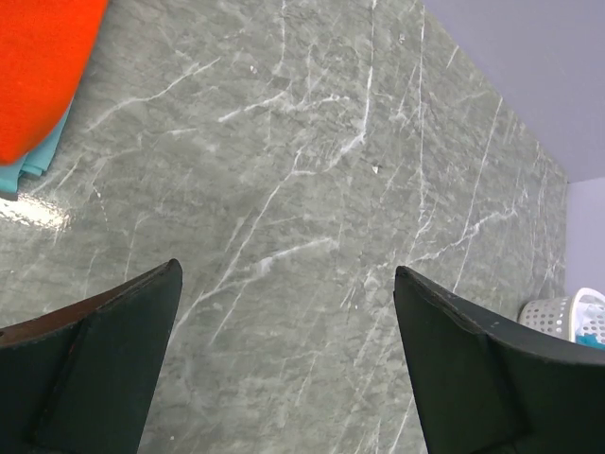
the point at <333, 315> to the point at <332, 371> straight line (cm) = 5.4
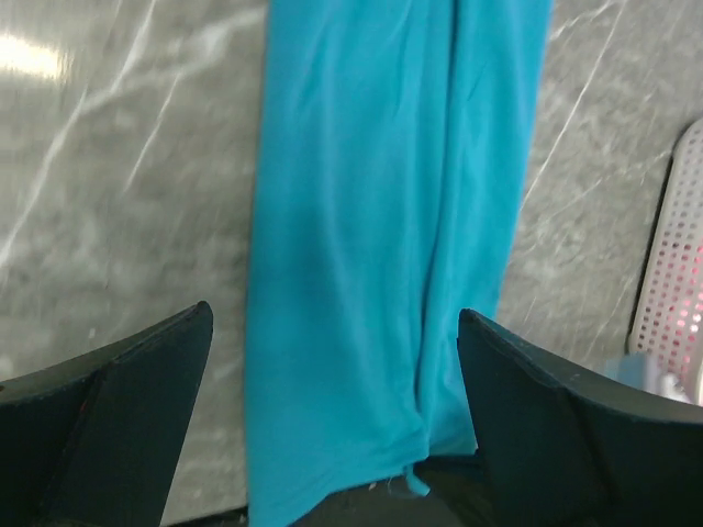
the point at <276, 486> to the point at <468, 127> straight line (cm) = 26.7
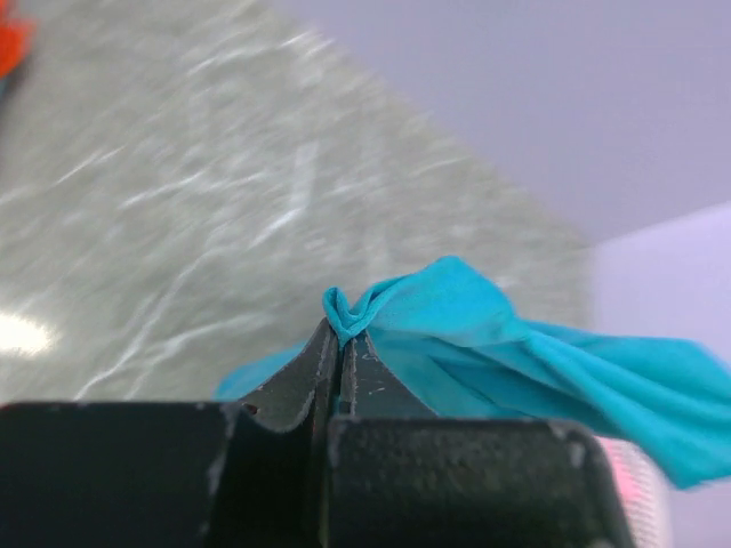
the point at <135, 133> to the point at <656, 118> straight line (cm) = 67.2
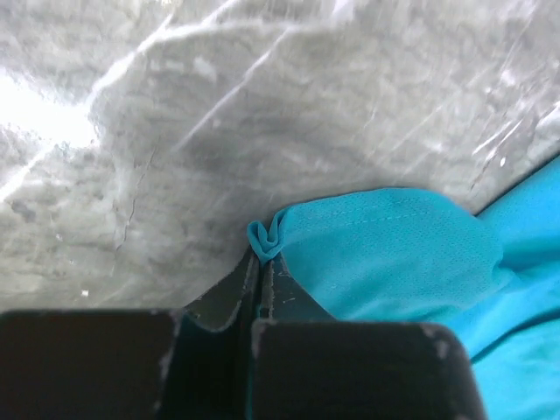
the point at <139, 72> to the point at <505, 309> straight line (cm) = 23.9
